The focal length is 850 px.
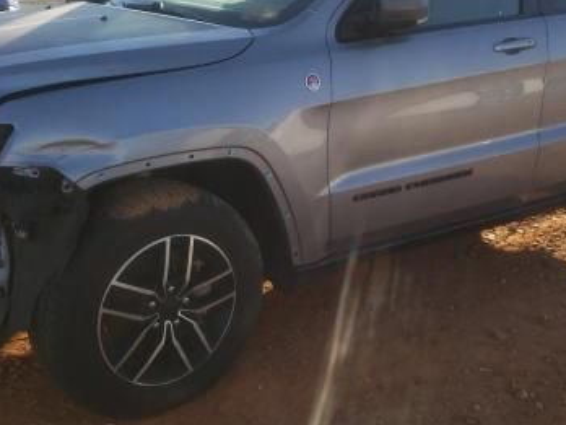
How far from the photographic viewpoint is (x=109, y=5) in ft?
12.7

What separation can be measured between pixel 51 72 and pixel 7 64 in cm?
16

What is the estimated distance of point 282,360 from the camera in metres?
3.60

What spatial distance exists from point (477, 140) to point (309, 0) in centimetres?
101

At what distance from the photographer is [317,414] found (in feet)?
10.6

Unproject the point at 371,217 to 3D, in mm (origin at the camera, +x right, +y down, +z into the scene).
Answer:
(367, 19, 3499)

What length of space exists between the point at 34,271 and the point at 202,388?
83cm

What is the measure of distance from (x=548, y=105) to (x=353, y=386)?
1.63 meters

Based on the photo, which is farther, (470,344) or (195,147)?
(470,344)

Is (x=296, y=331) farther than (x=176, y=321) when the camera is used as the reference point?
Yes

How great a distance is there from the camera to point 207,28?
128 inches

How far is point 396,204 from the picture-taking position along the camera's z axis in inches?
139

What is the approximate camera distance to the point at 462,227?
12.8 ft

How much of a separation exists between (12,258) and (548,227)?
3547mm

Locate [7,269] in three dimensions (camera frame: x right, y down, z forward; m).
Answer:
(-0.92, 0.19, 2.86)

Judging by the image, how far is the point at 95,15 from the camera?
11.7ft

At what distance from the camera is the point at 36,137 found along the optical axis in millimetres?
2667

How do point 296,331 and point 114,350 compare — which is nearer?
point 114,350

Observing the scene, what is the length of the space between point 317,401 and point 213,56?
1373 mm

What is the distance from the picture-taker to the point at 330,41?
3225mm

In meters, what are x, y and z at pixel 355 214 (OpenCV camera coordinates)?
(0.29, 0.01, 3.43)
